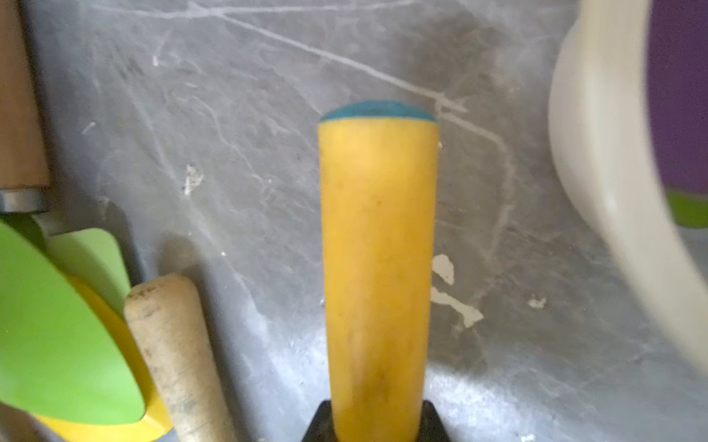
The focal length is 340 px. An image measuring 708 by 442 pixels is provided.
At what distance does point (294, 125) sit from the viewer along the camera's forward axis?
0.116m

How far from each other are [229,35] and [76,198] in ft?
0.301

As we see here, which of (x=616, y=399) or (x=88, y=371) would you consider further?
(x=88, y=371)

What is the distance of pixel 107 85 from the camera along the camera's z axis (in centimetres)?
13.3

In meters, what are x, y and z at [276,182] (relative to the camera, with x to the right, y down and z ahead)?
(-0.026, -0.012, 0.121)

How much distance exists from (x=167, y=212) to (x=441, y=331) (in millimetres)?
110

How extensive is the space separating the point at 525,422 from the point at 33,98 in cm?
20.8

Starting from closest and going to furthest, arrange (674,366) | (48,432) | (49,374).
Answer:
(674,366), (49,374), (48,432)

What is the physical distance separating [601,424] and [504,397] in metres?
0.030

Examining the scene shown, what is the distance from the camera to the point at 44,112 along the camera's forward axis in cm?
14.3

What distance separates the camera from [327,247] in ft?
0.233

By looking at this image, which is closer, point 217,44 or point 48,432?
point 217,44

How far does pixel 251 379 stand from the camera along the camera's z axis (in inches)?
5.36

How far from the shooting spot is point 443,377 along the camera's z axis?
0.376 feet

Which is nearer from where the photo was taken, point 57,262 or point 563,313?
point 563,313

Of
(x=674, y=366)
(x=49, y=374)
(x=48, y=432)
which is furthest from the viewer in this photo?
(x=48, y=432)

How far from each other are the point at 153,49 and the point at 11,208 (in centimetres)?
7.3

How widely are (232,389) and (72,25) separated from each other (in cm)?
14.4

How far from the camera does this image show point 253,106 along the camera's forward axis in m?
0.119

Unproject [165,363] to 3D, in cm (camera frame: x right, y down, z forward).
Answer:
(-6.4, 4.5, 11.8)

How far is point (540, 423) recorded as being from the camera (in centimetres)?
10.8

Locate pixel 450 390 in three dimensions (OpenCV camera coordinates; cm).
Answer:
(3.3, 5.4, 11.5)

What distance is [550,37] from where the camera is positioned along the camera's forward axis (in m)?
0.093
